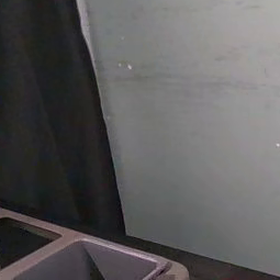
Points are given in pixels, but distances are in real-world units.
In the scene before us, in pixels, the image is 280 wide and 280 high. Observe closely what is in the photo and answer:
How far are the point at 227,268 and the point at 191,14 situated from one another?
1.528 feet

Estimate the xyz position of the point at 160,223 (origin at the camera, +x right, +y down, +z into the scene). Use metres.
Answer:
(0.050, 0.188, 0.985)

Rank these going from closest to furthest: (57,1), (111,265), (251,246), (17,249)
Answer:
(111,265)
(17,249)
(251,246)
(57,1)

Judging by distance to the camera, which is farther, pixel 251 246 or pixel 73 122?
pixel 73 122

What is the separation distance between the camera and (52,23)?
2.971 ft

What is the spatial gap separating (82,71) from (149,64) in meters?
0.150

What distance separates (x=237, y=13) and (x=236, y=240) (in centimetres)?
44.4

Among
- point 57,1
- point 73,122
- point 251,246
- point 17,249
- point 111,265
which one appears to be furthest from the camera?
point 73,122

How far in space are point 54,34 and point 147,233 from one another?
484 mm

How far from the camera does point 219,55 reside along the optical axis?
749 millimetres

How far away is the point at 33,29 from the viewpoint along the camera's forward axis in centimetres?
90.3

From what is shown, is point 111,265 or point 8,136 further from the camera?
point 8,136

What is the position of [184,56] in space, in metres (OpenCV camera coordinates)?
(0.083, -0.156, 0.803)

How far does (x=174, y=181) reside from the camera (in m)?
0.918

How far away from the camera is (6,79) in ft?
2.985

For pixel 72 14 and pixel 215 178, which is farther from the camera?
pixel 72 14

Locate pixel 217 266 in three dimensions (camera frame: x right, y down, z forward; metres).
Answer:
(0.089, 0.144, 0.486)

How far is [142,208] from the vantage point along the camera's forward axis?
1008 mm

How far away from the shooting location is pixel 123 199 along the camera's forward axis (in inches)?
40.96

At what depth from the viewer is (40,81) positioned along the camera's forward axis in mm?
935

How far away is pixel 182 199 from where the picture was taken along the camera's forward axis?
919mm

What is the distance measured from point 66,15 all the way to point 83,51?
0.077 m

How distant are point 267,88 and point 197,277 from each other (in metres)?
0.365
